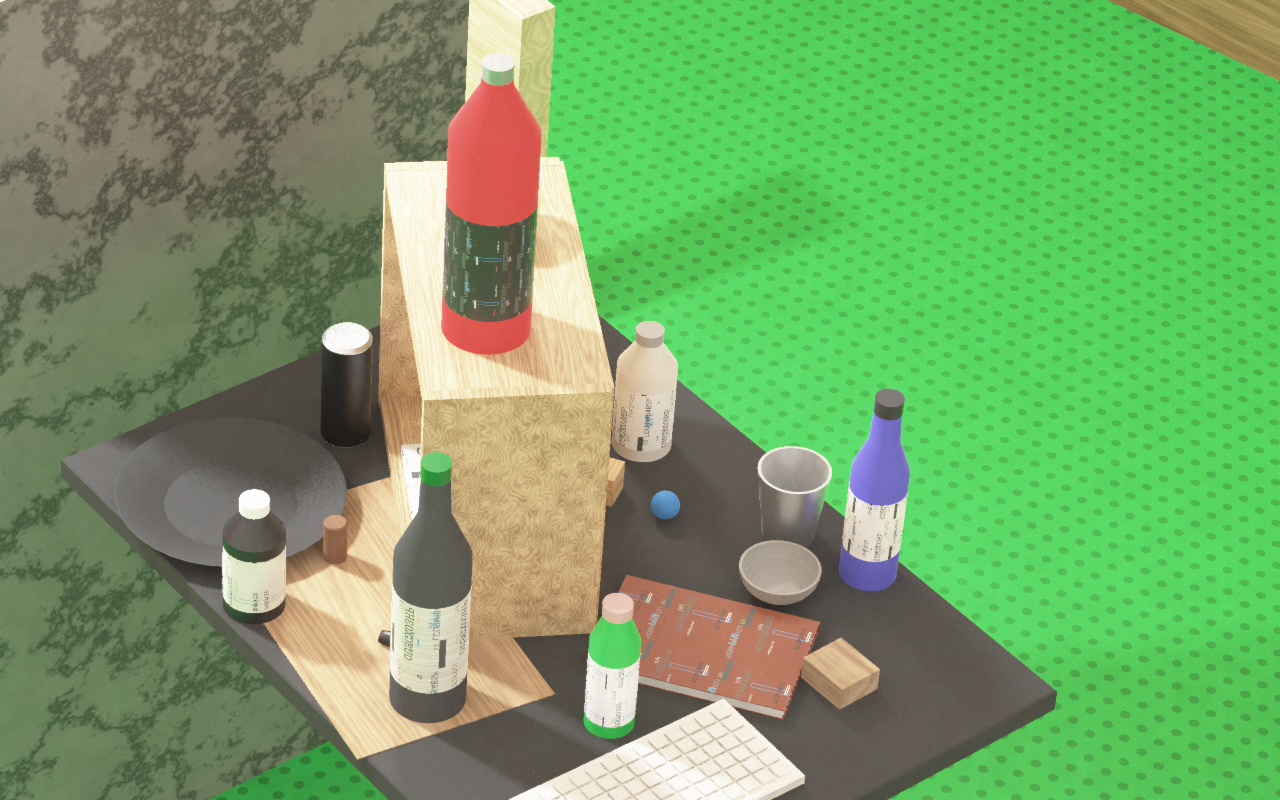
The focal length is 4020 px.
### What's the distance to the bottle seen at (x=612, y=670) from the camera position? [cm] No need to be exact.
388 cm

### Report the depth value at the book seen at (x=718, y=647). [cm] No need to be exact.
403 cm

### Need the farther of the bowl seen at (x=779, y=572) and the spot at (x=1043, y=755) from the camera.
The spot at (x=1043, y=755)

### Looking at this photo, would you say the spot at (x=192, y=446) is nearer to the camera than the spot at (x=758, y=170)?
Yes

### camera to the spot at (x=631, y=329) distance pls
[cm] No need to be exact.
572 cm

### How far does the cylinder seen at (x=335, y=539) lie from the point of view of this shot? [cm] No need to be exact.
409 cm

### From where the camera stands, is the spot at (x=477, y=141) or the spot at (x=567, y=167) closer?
The spot at (x=477, y=141)

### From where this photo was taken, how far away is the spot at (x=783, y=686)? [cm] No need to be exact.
399 cm

